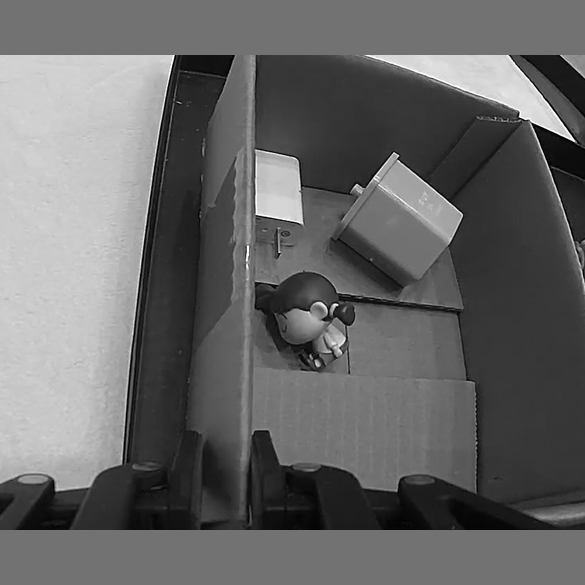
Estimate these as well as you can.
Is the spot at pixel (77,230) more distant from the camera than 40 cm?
No.
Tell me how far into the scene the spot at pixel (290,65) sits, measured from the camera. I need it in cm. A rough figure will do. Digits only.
23
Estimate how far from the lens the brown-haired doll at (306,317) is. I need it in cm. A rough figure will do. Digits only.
23
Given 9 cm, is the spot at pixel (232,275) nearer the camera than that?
No.
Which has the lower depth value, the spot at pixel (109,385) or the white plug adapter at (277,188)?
spot at pixel (109,385)
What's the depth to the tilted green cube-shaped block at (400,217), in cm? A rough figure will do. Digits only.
25
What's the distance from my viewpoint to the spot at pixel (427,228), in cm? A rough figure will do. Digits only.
25
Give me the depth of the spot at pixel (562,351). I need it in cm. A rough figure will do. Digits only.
20
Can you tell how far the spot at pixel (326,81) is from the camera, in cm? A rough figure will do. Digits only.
24
